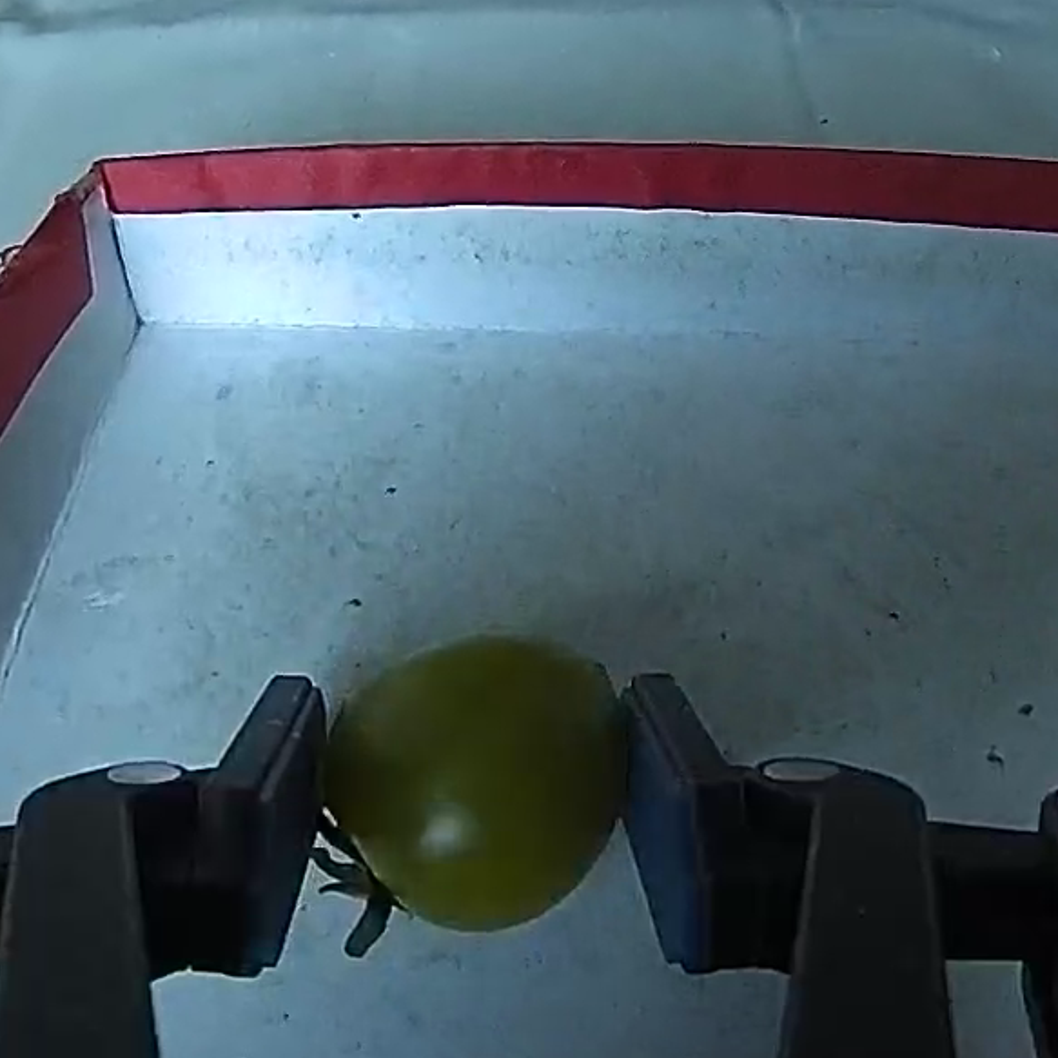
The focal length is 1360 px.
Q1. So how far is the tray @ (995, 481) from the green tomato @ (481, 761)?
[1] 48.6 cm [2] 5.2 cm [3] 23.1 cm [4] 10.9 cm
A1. [4] 10.9 cm

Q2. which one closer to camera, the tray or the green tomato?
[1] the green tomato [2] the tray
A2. [1] the green tomato

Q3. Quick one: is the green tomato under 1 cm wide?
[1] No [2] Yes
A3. [1] No

